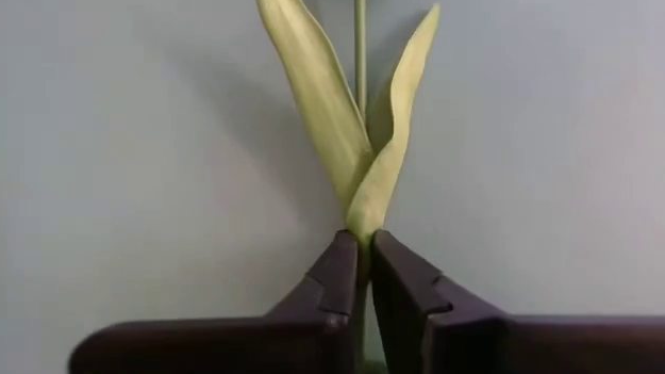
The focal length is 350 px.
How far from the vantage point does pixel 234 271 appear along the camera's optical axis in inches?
4.35

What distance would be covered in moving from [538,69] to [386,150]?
0.06 metres

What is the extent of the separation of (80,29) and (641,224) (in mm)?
210

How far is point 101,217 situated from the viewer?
12.1cm

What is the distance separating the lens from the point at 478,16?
0.12 meters

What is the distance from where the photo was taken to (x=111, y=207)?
0.12 metres

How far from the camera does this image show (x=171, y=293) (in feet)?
0.37

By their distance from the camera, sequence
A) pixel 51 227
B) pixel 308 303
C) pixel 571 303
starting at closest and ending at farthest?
1. pixel 308 303
2. pixel 571 303
3. pixel 51 227

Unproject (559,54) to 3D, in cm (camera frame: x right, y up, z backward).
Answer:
(7.5, 4.3, -11.1)

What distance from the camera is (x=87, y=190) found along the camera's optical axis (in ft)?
0.41

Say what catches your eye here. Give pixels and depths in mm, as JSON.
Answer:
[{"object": "green stem", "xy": [361, 234], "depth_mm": 99}]

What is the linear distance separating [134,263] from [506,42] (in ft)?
0.48

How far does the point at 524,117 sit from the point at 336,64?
62mm

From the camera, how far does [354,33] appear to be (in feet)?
0.40

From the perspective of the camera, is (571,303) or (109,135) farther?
(109,135)

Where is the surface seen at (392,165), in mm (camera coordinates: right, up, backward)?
(18, 6, -104)

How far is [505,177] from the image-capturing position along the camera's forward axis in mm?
105

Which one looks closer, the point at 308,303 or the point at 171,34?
the point at 308,303
